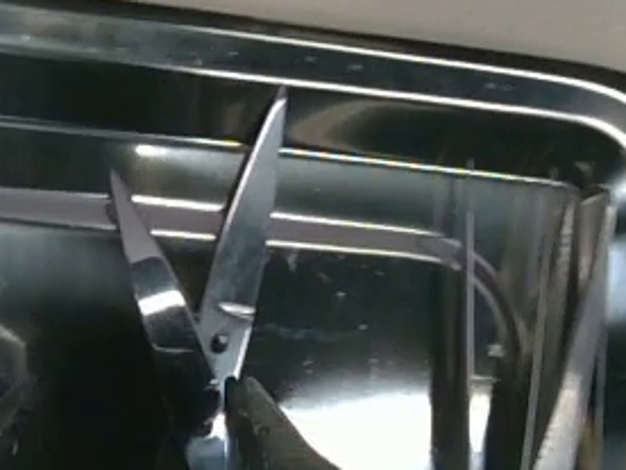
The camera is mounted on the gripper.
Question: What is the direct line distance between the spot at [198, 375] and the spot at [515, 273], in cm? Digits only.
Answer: 6.4

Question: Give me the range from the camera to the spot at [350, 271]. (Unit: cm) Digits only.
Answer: 16.9

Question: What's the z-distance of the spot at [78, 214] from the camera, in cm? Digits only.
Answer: 15.5

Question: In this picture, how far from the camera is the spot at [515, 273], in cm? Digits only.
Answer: 17.7

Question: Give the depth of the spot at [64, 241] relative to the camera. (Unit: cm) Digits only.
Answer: 15.4

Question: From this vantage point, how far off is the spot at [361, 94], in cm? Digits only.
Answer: 16.6

